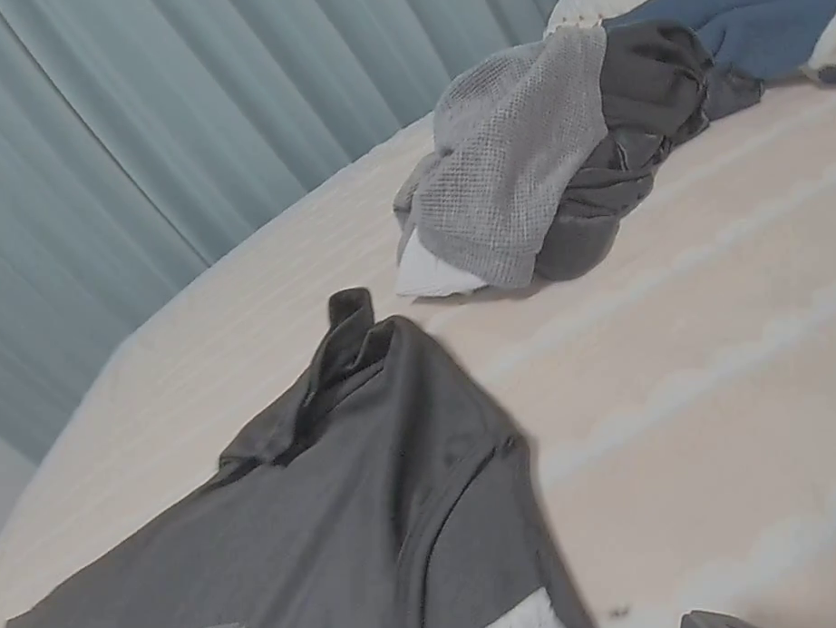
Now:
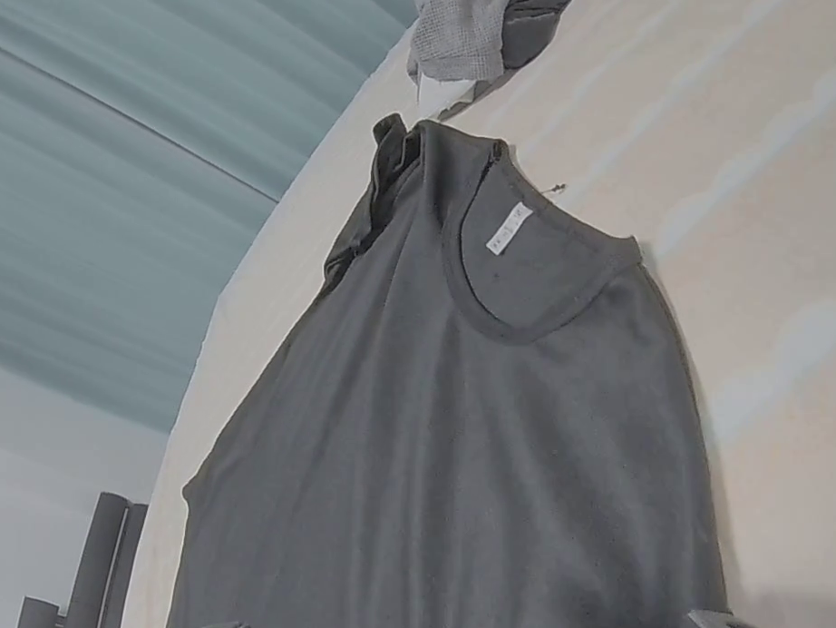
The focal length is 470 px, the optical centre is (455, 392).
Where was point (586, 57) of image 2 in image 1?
[670, 331]
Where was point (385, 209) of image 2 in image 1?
[319, 416]
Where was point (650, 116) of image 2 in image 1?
[795, 551]
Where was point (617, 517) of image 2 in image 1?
out of view
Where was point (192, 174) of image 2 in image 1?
[135, 203]
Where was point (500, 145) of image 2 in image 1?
[518, 437]
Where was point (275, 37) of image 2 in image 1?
[266, 91]
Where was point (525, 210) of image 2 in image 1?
[550, 623]
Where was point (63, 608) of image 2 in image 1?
out of view
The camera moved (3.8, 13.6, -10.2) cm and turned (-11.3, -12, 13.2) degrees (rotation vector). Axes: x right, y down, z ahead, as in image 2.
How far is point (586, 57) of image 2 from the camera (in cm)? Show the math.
Same point in image 1: (670, 331)
Lens distortion: too large to triangulate
Estimated depth ≈ 27.5 cm
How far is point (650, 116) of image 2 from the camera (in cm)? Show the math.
Same point in image 1: (795, 551)
Lens distortion: too large to triangulate
Estimated depth ≈ 20.4 cm
